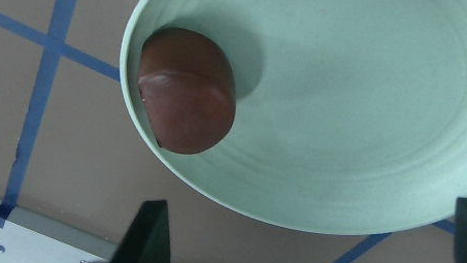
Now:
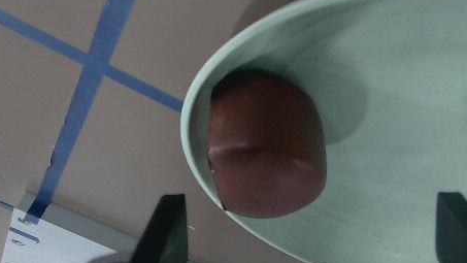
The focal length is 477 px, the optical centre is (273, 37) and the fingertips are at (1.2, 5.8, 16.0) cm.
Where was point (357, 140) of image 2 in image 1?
[265, 88]
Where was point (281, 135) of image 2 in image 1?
[196, 66]
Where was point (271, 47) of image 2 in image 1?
[185, 6]
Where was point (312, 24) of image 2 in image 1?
out of view
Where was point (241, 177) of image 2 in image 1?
[167, 105]
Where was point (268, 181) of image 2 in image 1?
[189, 109]
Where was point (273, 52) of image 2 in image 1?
[188, 10]
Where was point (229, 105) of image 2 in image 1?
[155, 49]
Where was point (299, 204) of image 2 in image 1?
[219, 134]
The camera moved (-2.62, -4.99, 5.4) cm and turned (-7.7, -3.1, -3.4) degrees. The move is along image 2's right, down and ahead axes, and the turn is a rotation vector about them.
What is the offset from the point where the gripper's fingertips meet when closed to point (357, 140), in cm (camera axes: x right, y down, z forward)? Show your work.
In image 1: (265, 88)
Lens distortion: small
Corrected for the turn = (265, 88) rotated by (7.7, 3.1, 3.4) degrees = (290, 24)
Parallax in y = 24 − 140 = -116 px
Pixels from centre = 24 − 37 = -13 px
Depth = (focal length × move down − pixels from centre × move ahead) / parallax = (477 × (-4.99) − (-13) × 5.4) / (-116) = (-2380.23 − (-70.2)) / (-116) = -2310.03 / (-116) = 19.9 cm
Right of the camera = (x − centre x) × depth / focal length = (357 − 273) × 19.9 / 477 = 3.5 cm
Down from the camera = (y − centre y) × depth / focal length = (140 − 37) × 19.9 / 477 = 4.3 cm
From the fingertips = (right, down, depth) − fingertips = (3.5, 4.3, 19.9) − (1.2, 5.8, 16.0) = (2.3, -1.5, 3.9) cm
Between the fingers? no
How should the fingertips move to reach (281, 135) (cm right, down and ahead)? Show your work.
In image 1: (196, 66)
Lens distortion: small
Corrected for the turn = (196, 66) rotated by (7.7, 3.1, 3.4) degrees = (223, -2)
Parallax in y = -2 − 135 = -137 px
Pixels from centre = -2 − 37 = -39 px
Depth = (focal length × move down − pixels from centre × move ahead) / parallax = (477 × (-4.99) − (-39) × 5.4) / (-137) = (-2380.23 − (-210.6)) / (-137) = -2169.63 / (-137) = 15.8 cm
Right of the camera = (x − centre x) × depth / focal length = (281 − 273) × 15.8 / 477 = 0.3 cm
Down from the camera = (y − centre y) × depth / focal length = (135 − 37) × 15.8 / 477 = 3.2 cm
From the fingertips = (right, down, depth) − fingertips = (0.3, 3.2, 15.8) − (1.2, 5.8, 16.0) = (-0.9, -2.6, -0.2) cm
Between the fingers? no
